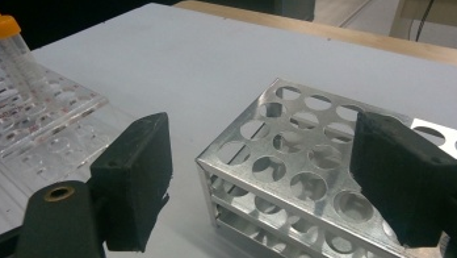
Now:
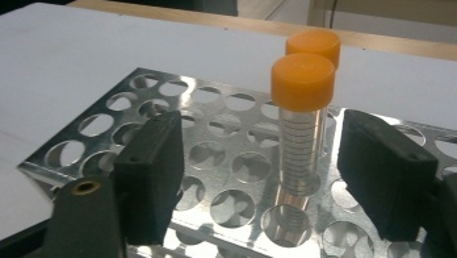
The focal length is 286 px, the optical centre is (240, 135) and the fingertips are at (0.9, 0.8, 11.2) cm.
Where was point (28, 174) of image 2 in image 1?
[202, 166]
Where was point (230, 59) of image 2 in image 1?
[336, 71]
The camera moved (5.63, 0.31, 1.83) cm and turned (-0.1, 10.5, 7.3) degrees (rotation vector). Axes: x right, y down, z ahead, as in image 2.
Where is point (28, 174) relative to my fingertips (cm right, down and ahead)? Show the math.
Match in image 1: (202, 166)
Lens distortion: small
With the camera's turn undone = (202, 166) rotated by (0.1, -10.5, -7.3) degrees = (151, 175)
Parallax in x = 151 - 28 = 123 px
Pixels from centre = 151 - 240 = -89 px
Depth = (focal length * move right - pixels from centre * move ahead) / parallax = (286 * 5.63 - (-89) * 1.83) / 123 = (1610.18 - (-162.87)) / 123 = 1773.05 / 123 = 14.4 cm
Right of the camera = (x - centre x) * depth / focal length = (28 - 240) * 14.4 / 286 = -10.7 cm
Down from the camera = (y - centre y) * depth / focal length = (174 - 135) * 14.4 / 286 = 2.0 cm
From the fingertips = (right, down, depth) - fingertips = (-10.7, 2.0, 14.4) - (0.9, 0.8, 11.2) = (-11.6, 1.2, 3.2) cm
Between the fingers? no
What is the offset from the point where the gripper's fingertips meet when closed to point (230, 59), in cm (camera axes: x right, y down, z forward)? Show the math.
Match in image 1: (336, 71)
Lens distortion: small
With the camera's turn undone = (336, 71) rotated by (0.1, -10.5, -7.3) degrees = (272, 65)
Parallax in x = 272 - 230 = 42 px
Pixels from centre = 272 - 240 = 32 px
Depth = (focal length * move right - pixels from centre * move ahead) / parallax = (286 * 5.63 - 32 * 1.83) / 42 = (1610.18 - 58.56) / 42 = 1551.62 / 42 = 36.9 cm
Right of the camera = (x - centre x) * depth / focal length = (230 - 240) * 36.9 / 286 = -1.3 cm
Down from the camera = (y - centre y) * depth / focal length = (59 - 135) * 36.9 / 286 = -9.8 cm
From the fingertips = (right, down, depth) - fingertips = (-1.3, -9.8, 36.9) - (0.9, 0.8, 11.2) = (-2.2, -10.6, 25.7) cm
Between the fingers? no
